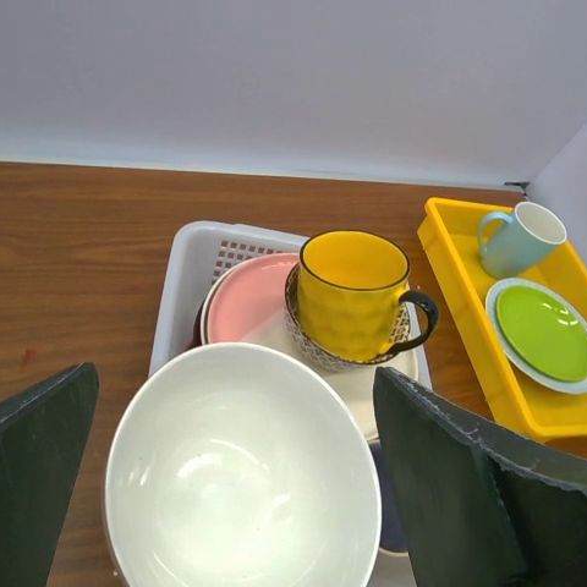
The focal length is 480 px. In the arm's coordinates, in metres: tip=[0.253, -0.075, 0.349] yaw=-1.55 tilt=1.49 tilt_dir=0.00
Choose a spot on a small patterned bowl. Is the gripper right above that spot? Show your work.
Small patterned bowl: at (318, 355)
Where the gripper would land: (166, 525)
Error right in the image ≈ 0.105 m
Error up in the image ≈ 0.125 m
Image right, in the arm's axes = (cos(yaw), sin(yaw)) = (cos(-1.55), sin(-1.55)) = (0.021, -1.000)
Image up, in the arm's axes = (-sin(yaw), cos(yaw)) = (1.000, 0.021)
Move = error right · image right + error up · image up = 0.105 · (0.021, -1.000) + 0.125 · (1.000, 0.021) = (0.127, -0.102) m
Goal = tip + move = (0.253, -0.075) + (0.127, -0.102) = (0.380, -0.177) m
Length of the move = √(0.127² + (-0.102)²) = 0.163 m
Lined up (within 0.02 m)? 0.163 ≥ 0.02, so no
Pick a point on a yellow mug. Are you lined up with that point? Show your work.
Yellow mug: at (354, 272)
Where the gripper would land: (166, 525)
Error right in the image ≈ 0.128 m
Error up in the image ≈ 0.186 m
Image right, in the arm's axes = (cos(yaw), sin(yaw)) = (cos(-1.55), sin(-1.55)) = (0.021, -1.000)
Image up, in the arm's axes = (-sin(yaw), cos(yaw)) = (1.000, 0.021)
Move = error right · image right + error up · image up = 0.128 · (0.021, -1.000) + 0.186 · (1.000, 0.021) = (0.189, -0.124) m
Goal = tip + move = (0.253, -0.075) + (0.189, -0.124) = (0.442, -0.199) m
Length of the move = √(0.189² + (-0.124)²) = 0.226 m
Lined up (within 0.02 m)? 0.226 ≥ 0.02, so no
